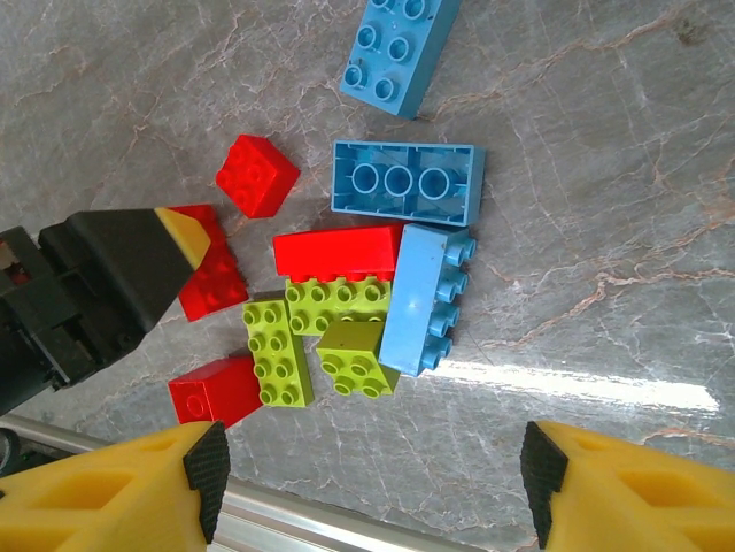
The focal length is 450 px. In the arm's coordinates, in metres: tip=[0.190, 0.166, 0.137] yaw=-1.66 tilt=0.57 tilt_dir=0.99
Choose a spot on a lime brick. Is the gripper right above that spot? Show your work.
Lime brick: at (281, 368)
Where the gripper would land: (511, 304)
Error right in the image ≈ -0.123 m
Error up in the image ≈ -0.050 m
Image right, in the arm's axes = (cos(yaw), sin(yaw)) = (cos(-1.66), sin(-1.66)) = (-0.089, -0.996)
Image up, in the arm's axes = (-sin(yaw), cos(yaw)) = (0.996, -0.089)
Move = error right × image right + error up × image up = -0.123 × (-0.089, -0.996) + (-0.050) × (0.996, -0.089) = (-0.039, 0.127) m
Goal = tip + move = (0.190, 0.166) + (-0.039, 0.127) = (0.151, 0.293) m
Length of the move = √((-0.039)² + 0.127²) = 0.133 m
Lined up (within 0.02 m)? 0.133 ≥ 0.02, so no
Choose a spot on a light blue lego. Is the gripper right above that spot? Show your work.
Light blue lego: at (430, 281)
Where the gripper would land: (511, 304)
Error right in the image ≈ -0.026 m
Error up in the image ≈ 0.015 m
Image right, in the arm's axes = (cos(yaw), sin(yaw)) = (cos(-1.66), sin(-1.66)) = (-0.089, -0.996)
Image up, in the arm's axes = (-sin(yaw), cos(yaw)) = (0.996, -0.089)
Move = error right × image right + error up × image up = -0.026 × (-0.089, -0.996) + 0.015 × (0.996, -0.089) = (0.017, 0.025) m
Goal = tip + move = (0.190, 0.166) + (0.017, 0.025) = (0.207, 0.191) m
Length of the move = √(0.017² + 0.025²) = 0.030 m
Lined up (within 0.02 m)? 0.030 ≥ 0.02, so no
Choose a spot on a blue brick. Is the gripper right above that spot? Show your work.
Blue brick: at (402, 33)
Where the gripper would land: (511, 304)
Error right in the image ≈ -0.044 m
Error up in the image ≈ 0.114 m
Image right, in the arm's axes = (cos(yaw), sin(yaw)) = (cos(-1.66), sin(-1.66)) = (-0.089, -0.996)
Image up, in the arm's axes = (-sin(yaw), cos(yaw)) = (0.996, -0.089)
Move = error right × image right + error up × image up = -0.044 × (-0.089, -0.996) + 0.114 × (0.996, -0.089) = (0.117, 0.034) m
Goal = tip + move = (0.190, 0.166) + (0.117, 0.034) = (0.307, 0.200) m
Length of the move = √(0.117² + 0.034²) = 0.122 m
Lined up (within 0.02 m)? 0.122 ≥ 0.02, so no
